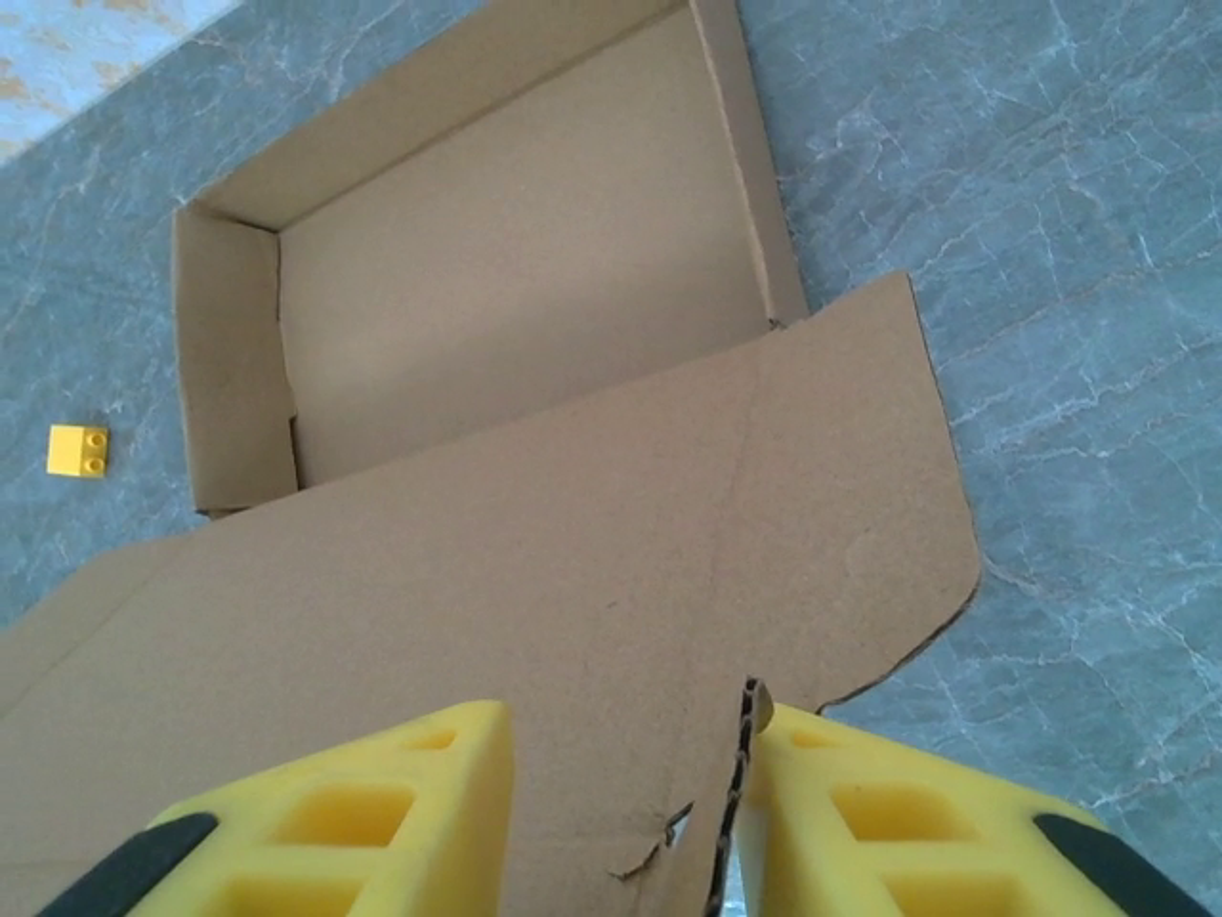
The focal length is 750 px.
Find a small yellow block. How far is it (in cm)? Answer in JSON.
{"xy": [79, 447], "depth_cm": 46.7}
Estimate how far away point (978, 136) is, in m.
0.25
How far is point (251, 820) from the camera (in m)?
0.06
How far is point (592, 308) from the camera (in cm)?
31.8
